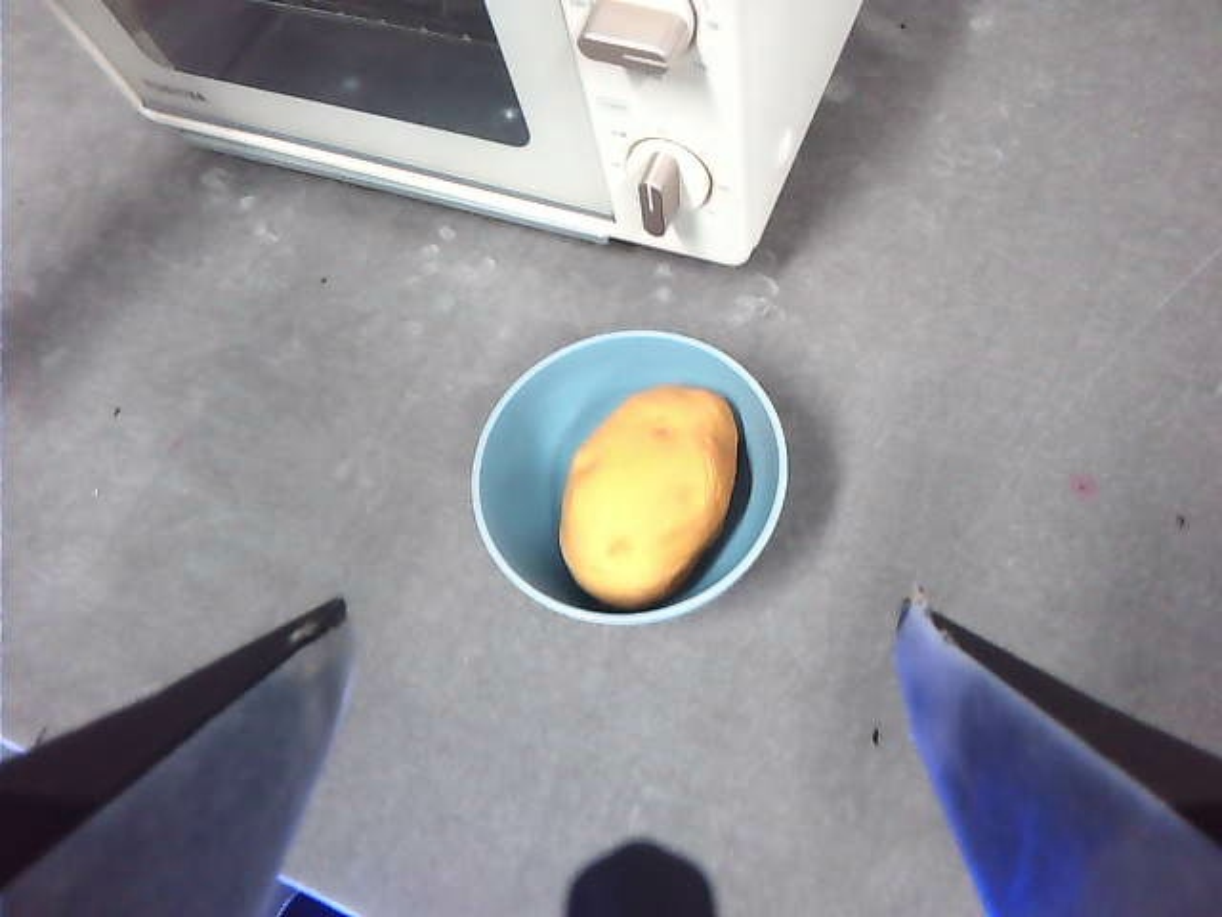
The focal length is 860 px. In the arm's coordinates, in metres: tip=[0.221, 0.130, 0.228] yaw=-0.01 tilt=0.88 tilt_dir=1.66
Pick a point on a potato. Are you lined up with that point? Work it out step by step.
Potato: pixel (648, 491)
Where the gripper would land if it went straight down: (688, 802)
Error right in the image ≈ -0.009 m
Error up in the image ≈ 0.100 m
Image right, in the arm's axes = (cos(yaw), sin(yaw)) = (cos(-0.01), sin(-0.01)) = (1.000, -0.010)
Image up, in the arm's axes = (-sin(yaw), cos(yaw)) = (0.010, 1.000)
Move = error right × image right + error up × image up = -0.009 × (1.000, -0.010) + 0.100 × (0.010, 1.000) = (-0.008, 0.100) m
Goal = tip + move = (0.221, 0.130) + (-0.008, 0.100) = (0.213, 0.230) m
Distance to move = √((-0.008)² + 0.100²) = 0.100 m
Lined up (within 0.02 m)? 0.100 ≥ 0.02, so no
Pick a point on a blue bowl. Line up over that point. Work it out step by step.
Blue bowl: pixel (501, 499)
Where the gripper would land if it went straight down: (688, 802)
Error right in the image ≈ -0.069 m
Error up in the image ≈ 0.107 m
Image right, in the arm's axes = (cos(yaw), sin(yaw)) = (cos(-0.01), sin(-0.01)) = (1.000, -0.010)
Image up, in the arm's axes = (-sin(yaw), cos(yaw)) = (0.010, 1.000)
Move = error right × image right + error up × image up = -0.069 × (1.000, -0.010) + 0.107 × (0.010, 1.000) = (-0.068, 0.108) m
Goal = tip + move = (0.221, 0.130) + (-0.068, 0.108) = (0.153, 0.238) m
Distance to move = √((-0.068)² + 0.108²) = 0.128 m
Already lined up (within 0.02 m)? 0.128 ≥ 0.02, so no
